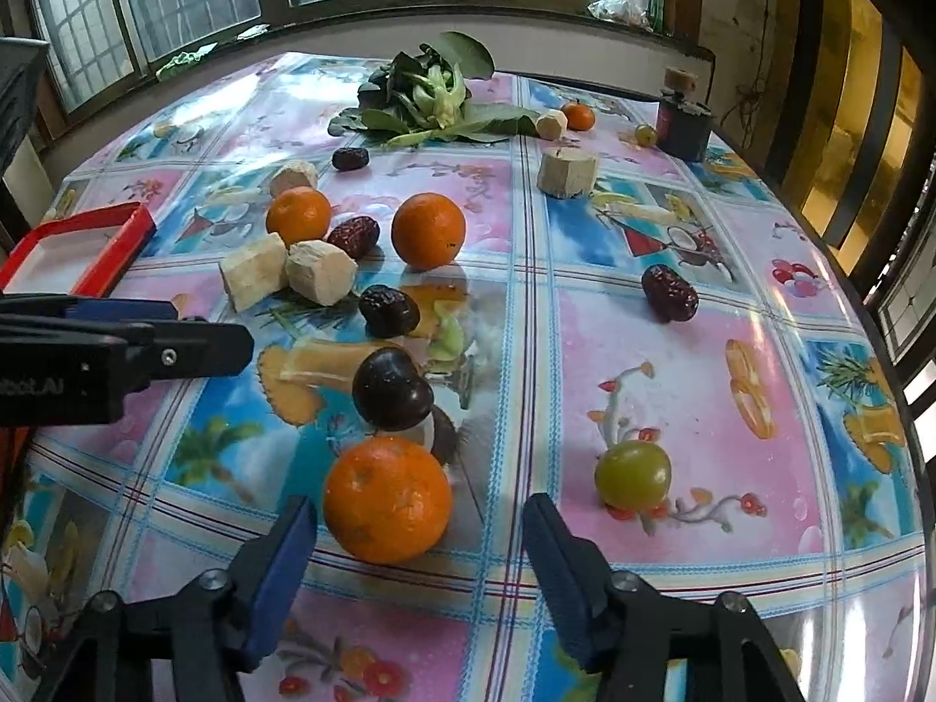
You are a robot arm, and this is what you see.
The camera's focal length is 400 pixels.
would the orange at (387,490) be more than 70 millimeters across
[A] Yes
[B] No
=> B
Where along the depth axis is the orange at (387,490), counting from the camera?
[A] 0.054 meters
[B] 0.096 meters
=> B
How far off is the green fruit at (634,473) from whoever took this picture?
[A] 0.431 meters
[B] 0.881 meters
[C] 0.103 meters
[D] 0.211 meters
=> C
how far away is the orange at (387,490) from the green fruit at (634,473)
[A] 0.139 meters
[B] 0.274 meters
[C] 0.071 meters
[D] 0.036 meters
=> C
